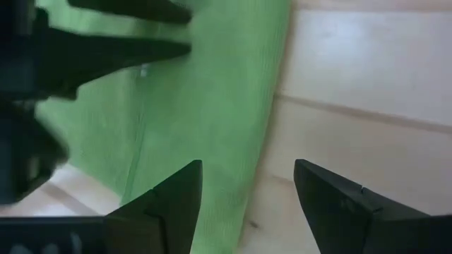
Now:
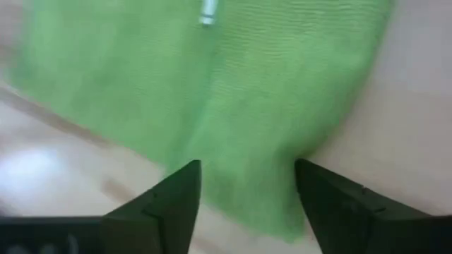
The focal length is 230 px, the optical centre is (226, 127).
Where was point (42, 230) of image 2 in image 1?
on the gripper
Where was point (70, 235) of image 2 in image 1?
on the gripper
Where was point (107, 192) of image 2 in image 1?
out of view
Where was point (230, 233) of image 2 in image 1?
out of view
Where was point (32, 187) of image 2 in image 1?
out of view
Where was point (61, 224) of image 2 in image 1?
on the gripper
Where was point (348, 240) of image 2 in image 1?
on the gripper
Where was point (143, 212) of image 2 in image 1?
on the gripper
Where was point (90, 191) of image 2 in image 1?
out of view
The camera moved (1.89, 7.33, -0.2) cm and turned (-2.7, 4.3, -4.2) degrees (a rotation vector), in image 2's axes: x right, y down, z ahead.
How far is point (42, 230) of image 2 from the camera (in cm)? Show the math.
Match in image 1: it moves with the camera, so can't triangulate
Depth by eye ~ 3.5 cm
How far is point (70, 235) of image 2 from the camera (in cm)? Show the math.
Match in image 1: it moves with the camera, so can't triangulate
Depth by eye ~ 3.5 cm
